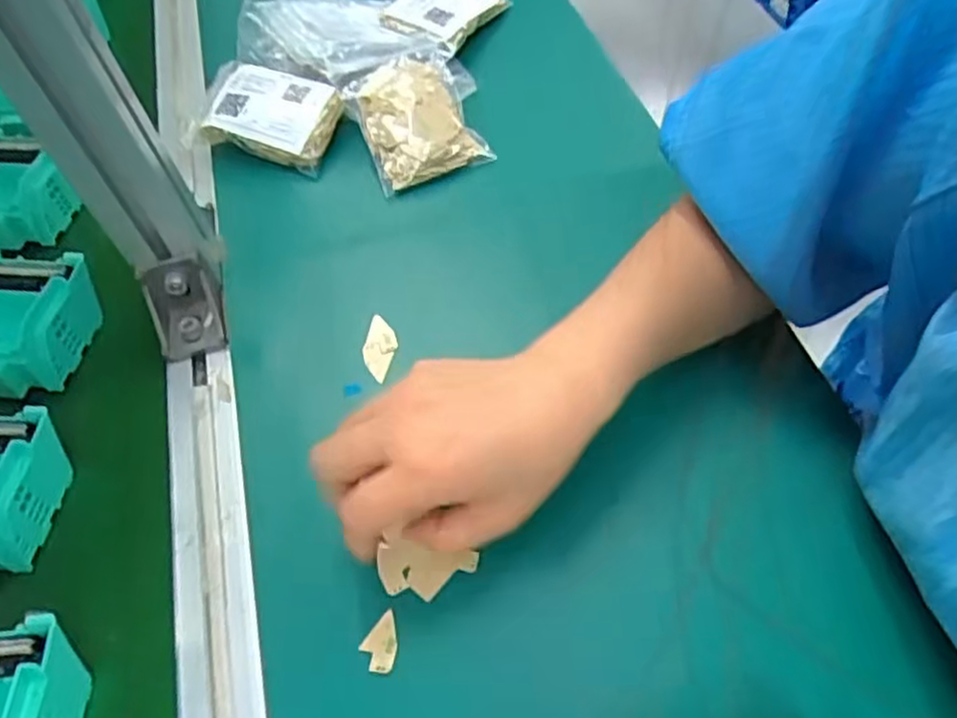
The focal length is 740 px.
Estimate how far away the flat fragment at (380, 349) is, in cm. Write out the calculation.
Edges: (375, 314), (381, 384)
Actual span ≈ 4.0 cm
Apparent span = √((381 − 375)² + (384 − 314)²) = 70 px
Distance from the camera = focal length × actual span ÷ apparent span = 740 × 4.0 ÷ 70 = 42.3 cm
